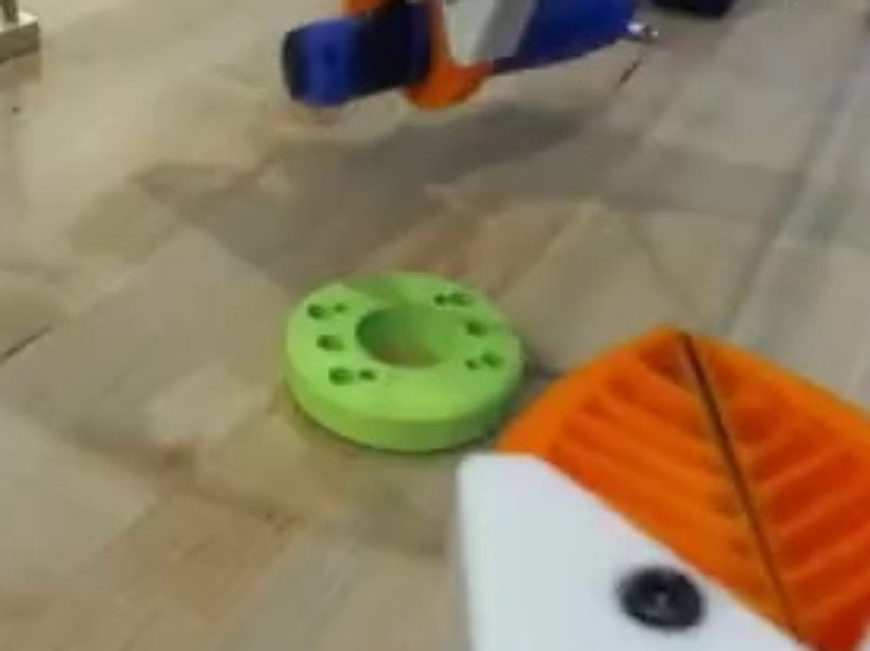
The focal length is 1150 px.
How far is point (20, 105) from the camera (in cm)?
58.4
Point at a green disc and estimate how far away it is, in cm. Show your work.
Pixel: (400, 342)
Opposite edges: (286, 361), (523, 361)
Size in the image = 523 − 286 = 237 px
Physical size ≈ 8.7 cm
Depth = focal length × physical size ÷ size in the image = 1150 × 8.7 ÷ 237 = 42.2 cm
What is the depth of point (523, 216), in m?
0.547
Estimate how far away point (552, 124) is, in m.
0.627
